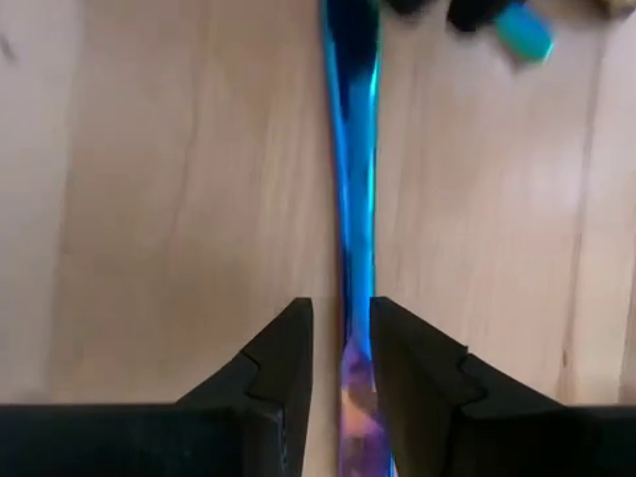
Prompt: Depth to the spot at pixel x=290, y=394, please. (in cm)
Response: 5.9 centimetres.

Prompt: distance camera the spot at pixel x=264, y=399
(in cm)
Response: 5.7 centimetres.

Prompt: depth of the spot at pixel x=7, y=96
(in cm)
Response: 9.4 centimetres.

